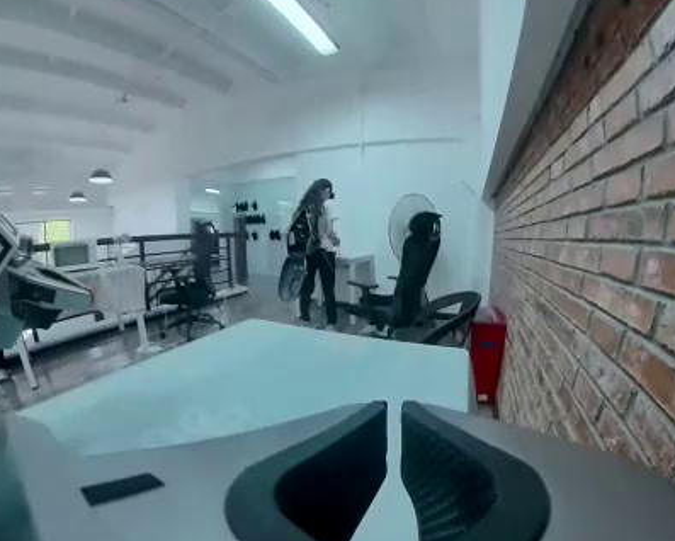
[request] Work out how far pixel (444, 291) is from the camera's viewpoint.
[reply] about 2824 mm
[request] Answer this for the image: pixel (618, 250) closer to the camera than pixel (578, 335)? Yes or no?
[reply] yes
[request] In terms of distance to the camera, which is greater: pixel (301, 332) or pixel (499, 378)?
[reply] pixel (499, 378)
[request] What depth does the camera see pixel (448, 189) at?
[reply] about 2670 mm
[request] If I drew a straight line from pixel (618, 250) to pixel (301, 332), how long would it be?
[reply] about 686 mm
